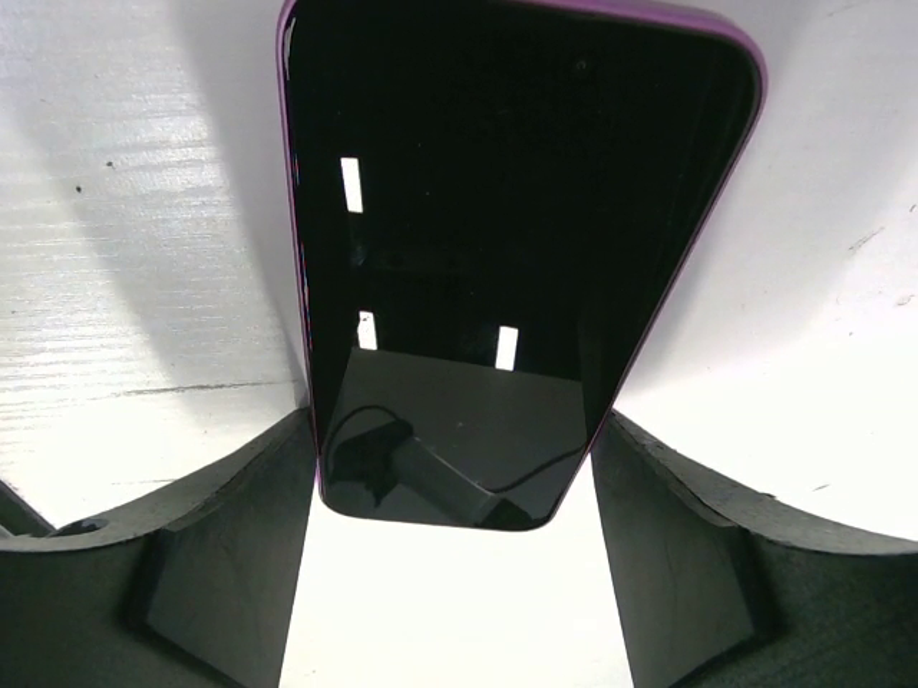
What's the horizontal offset of the phone near 511,165 from the tool tip in this view in millimetres? Tell me briefly.
Answer: Roughly 9 mm right for the phone near 511,165.
